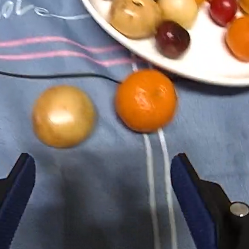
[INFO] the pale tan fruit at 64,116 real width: 0.046 metres
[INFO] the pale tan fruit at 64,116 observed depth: 0.176 metres
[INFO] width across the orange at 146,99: 0.046 metres
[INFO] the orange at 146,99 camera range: 0.177 metres
